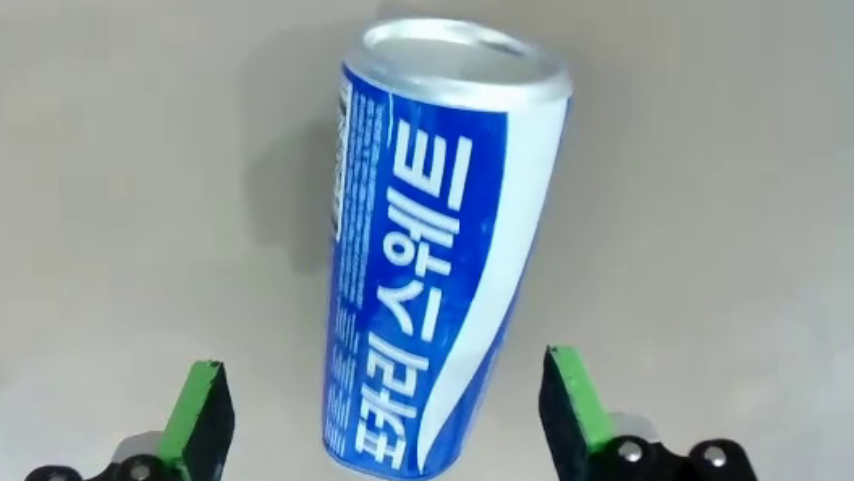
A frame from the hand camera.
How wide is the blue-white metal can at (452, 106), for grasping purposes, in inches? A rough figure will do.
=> Roughly 2 inches
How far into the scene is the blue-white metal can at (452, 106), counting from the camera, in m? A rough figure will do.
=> Roughly 0.11 metres
